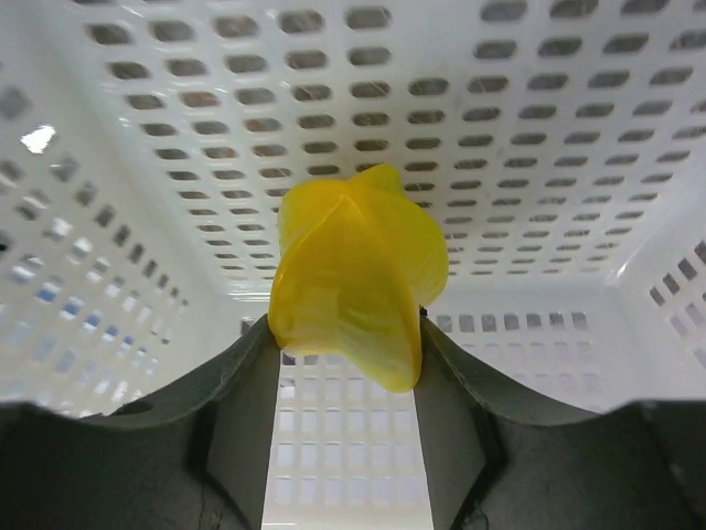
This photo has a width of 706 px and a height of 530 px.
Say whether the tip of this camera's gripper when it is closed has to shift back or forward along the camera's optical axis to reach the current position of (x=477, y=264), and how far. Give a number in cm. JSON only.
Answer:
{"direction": "forward", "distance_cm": 3.7}

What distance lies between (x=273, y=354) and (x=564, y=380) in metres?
0.134

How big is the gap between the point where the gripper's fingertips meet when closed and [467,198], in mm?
62

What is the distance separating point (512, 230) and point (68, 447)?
0.156 m

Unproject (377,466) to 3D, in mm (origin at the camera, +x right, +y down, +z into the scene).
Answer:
(12, 86, 184)

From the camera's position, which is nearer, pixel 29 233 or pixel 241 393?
pixel 241 393

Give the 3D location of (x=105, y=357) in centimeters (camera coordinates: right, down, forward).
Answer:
(-8.6, 3.2, 14.9)

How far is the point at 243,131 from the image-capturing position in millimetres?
129

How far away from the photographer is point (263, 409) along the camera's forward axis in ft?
0.374

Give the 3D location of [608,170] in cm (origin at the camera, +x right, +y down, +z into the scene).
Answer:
(8.4, -3.1, 13.9)

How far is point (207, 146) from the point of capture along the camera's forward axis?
0.437ft

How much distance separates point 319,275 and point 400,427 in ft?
0.331

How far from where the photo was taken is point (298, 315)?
0.127 metres

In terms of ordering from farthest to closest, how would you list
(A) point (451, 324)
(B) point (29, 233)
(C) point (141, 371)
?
(A) point (451, 324) → (C) point (141, 371) → (B) point (29, 233)

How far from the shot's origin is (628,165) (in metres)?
0.137

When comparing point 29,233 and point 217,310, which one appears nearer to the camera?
point 29,233

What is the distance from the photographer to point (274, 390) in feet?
0.420

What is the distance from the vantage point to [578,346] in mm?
193

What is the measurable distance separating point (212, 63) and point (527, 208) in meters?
0.114

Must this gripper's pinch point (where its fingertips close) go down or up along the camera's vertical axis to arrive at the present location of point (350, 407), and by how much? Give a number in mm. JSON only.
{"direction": "down", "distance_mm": 43}

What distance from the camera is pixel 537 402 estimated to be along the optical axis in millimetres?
75

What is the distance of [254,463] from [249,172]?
0.088 metres

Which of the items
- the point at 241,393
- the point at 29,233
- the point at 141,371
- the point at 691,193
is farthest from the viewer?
the point at 141,371

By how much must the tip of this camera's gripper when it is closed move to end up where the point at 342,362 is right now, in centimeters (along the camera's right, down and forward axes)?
(-0.2, 2.4, 5.0)

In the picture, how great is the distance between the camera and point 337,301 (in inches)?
4.88

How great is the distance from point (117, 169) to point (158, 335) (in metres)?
0.072

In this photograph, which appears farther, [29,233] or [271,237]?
[271,237]
